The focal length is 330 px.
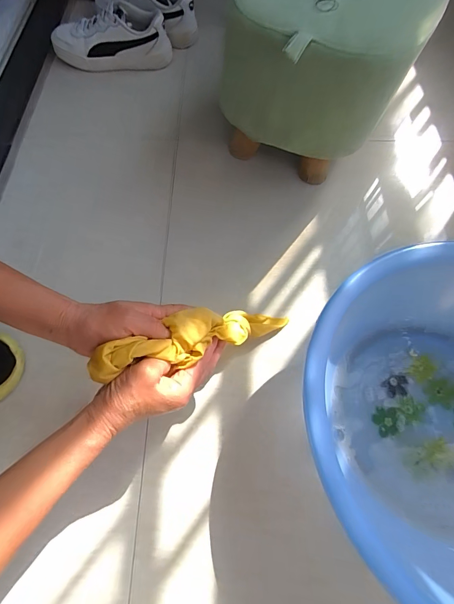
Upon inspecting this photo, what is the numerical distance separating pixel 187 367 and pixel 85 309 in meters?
0.121

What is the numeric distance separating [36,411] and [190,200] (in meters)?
0.410

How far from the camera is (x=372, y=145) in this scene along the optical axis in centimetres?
61.3

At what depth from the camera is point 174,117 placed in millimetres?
636

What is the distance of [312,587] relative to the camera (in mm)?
387

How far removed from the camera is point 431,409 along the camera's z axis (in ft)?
1.524

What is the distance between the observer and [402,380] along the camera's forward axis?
0.474 metres

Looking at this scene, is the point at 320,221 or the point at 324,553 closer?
the point at 324,553

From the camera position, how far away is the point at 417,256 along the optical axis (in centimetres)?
39.6

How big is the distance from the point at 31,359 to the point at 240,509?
0.331 m

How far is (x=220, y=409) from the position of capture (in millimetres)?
455

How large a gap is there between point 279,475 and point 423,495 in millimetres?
161

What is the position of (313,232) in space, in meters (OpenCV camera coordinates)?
(0.139, -0.120, 0.548)

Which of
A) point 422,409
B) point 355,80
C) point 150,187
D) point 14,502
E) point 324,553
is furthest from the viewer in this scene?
point 150,187

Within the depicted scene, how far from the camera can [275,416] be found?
0.453 m

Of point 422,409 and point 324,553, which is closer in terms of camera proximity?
point 324,553

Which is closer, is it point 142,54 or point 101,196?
point 101,196

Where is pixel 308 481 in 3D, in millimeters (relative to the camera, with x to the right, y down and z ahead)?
(89, 201, 420)

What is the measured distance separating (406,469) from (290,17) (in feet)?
1.813

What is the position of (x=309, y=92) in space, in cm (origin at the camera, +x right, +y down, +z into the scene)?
(10.1, -26.5, 39.1)

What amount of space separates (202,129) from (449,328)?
0.531 meters

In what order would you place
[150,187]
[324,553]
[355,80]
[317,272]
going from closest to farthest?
[355,80]
[324,553]
[317,272]
[150,187]

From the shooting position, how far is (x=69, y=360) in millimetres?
455
